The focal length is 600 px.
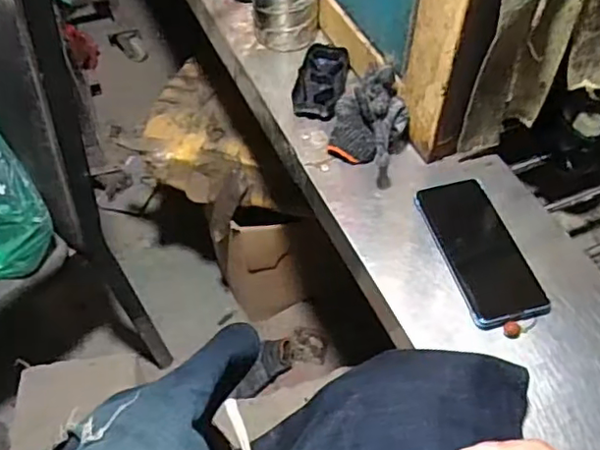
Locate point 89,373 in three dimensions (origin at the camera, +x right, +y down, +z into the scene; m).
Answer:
(-0.356, 0.252, 1.026)

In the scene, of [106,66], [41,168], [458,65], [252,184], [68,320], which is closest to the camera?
[458,65]

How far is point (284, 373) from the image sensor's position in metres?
1.165

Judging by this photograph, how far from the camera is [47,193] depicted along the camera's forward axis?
83.9cm

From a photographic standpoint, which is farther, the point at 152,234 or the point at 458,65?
the point at 152,234

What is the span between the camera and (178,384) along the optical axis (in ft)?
1.469

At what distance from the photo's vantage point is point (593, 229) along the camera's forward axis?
2.485ft

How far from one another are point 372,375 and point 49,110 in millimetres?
519

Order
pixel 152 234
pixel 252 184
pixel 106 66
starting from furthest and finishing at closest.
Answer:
pixel 106 66 → pixel 152 234 → pixel 252 184

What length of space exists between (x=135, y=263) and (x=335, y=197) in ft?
2.810

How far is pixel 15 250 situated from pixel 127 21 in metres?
1.149

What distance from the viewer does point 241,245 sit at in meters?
1.098

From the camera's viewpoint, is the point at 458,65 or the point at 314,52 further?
the point at 314,52

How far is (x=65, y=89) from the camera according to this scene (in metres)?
0.709

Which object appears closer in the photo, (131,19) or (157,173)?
(157,173)

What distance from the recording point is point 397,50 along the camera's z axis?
2.070 ft

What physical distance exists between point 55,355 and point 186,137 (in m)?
0.563

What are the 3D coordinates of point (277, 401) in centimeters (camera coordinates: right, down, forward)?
(-3.5, 27.3, 92.5)

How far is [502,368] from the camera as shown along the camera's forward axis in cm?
46.3

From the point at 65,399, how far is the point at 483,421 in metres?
0.778

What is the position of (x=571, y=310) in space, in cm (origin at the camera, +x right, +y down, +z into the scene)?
(25.0, 7.9, 54.0)

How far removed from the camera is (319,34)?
2.586 ft

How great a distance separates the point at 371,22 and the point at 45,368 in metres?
0.787
